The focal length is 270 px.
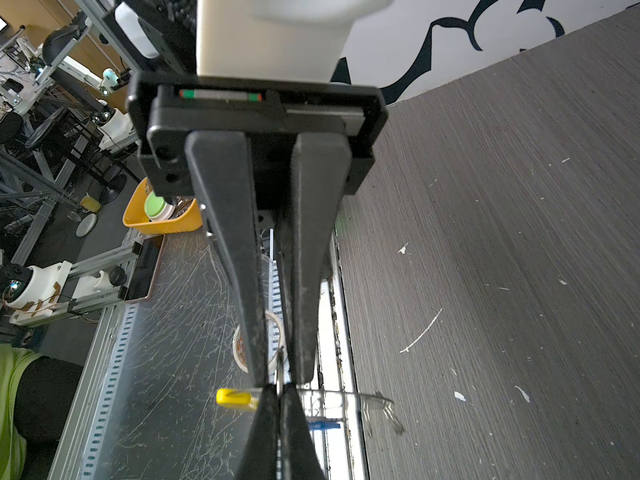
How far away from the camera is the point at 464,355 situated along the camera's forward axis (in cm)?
35.9

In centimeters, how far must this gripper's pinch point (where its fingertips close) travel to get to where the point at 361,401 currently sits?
31.0

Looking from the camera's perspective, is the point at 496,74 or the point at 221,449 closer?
the point at 221,449

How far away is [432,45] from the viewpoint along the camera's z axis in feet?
1.953

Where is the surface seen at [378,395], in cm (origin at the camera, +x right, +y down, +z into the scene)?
(7.1, 18.7, 36.0)

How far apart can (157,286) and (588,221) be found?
0.728 metres

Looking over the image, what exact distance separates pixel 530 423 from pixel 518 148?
0.357m

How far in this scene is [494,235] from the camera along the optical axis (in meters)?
0.418

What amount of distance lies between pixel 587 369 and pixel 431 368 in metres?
0.143

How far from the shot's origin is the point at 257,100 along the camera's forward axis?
100 mm

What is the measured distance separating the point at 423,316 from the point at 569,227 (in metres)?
0.207

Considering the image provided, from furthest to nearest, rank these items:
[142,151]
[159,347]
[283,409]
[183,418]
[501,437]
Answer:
[159,347], [183,418], [501,437], [142,151], [283,409]

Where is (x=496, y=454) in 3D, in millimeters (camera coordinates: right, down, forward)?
(179, 208, 310)

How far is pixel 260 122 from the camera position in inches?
3.79

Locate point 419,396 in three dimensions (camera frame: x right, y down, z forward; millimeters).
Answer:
(117, 179, 349)

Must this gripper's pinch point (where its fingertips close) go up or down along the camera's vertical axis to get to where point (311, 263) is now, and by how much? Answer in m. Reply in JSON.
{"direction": "up", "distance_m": 0.044}

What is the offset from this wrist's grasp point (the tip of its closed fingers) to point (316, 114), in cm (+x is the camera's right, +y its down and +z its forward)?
(1.4, -9.8, 1.6)

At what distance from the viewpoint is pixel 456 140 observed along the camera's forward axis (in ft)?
1.686

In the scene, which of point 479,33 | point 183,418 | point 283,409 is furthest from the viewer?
point 479,33

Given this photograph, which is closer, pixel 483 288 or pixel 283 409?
pixel 283 409

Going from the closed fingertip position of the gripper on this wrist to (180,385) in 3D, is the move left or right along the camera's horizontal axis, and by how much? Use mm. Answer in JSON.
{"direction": "left", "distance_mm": 229}

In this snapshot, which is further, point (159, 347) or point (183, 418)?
point (159, 347)

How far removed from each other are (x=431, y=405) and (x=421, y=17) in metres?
0.619

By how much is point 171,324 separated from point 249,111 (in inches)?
20.85

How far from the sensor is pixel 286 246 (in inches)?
4.86

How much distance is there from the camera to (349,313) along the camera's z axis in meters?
0.420

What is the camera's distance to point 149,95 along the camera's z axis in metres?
0.092
